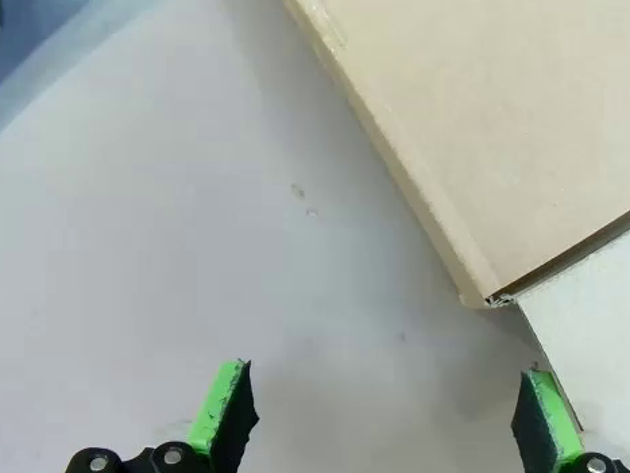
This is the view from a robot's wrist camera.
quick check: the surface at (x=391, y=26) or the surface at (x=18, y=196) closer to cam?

Going with the surface at (x=391, y=26).

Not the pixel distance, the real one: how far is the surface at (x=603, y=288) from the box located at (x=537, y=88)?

~6.0 cm

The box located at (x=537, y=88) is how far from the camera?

The camera is 12.7 cm from the box located at (x=537, y=88).

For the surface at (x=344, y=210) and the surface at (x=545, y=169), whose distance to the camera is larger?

Farther: the surface at (x=344, y=210)

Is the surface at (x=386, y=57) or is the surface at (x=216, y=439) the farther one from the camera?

The more distant is the surface at (x=386, y=57).

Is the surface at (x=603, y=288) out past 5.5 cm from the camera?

yes

